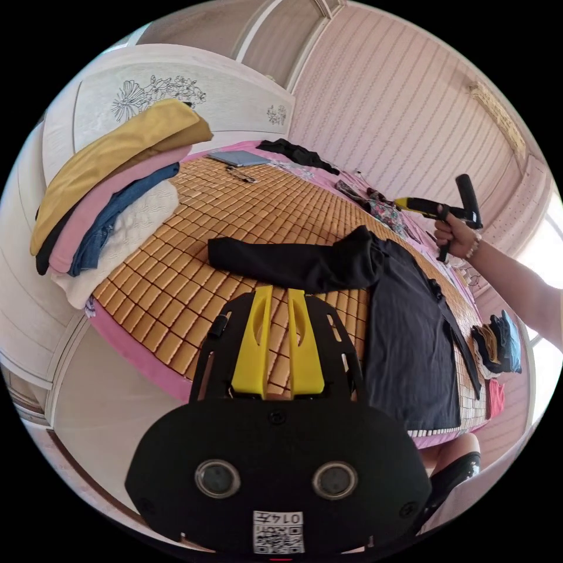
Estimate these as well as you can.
From where the picture was taken, the spot at (345, 233) is about 51.8 cm away.
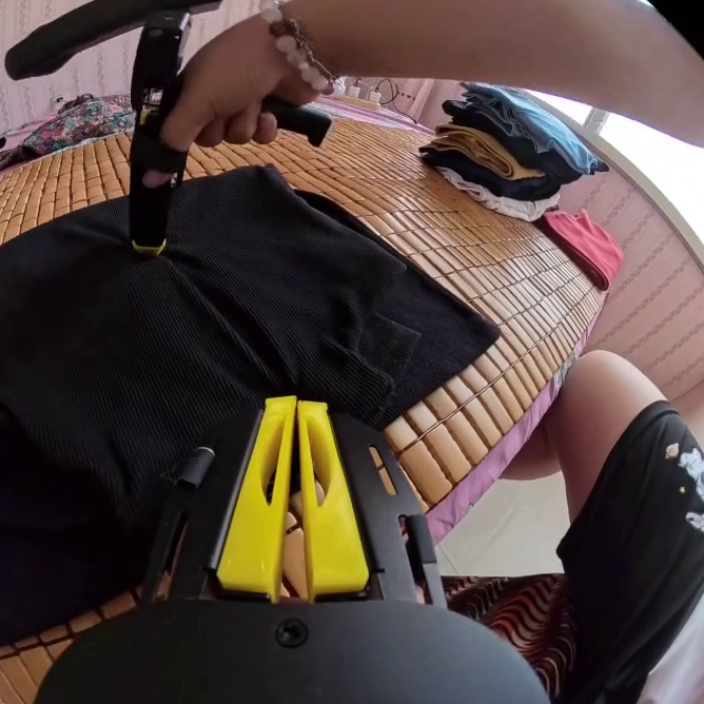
From where the picture was taken, the spot at (392, 287) is about 28.0 cm away.
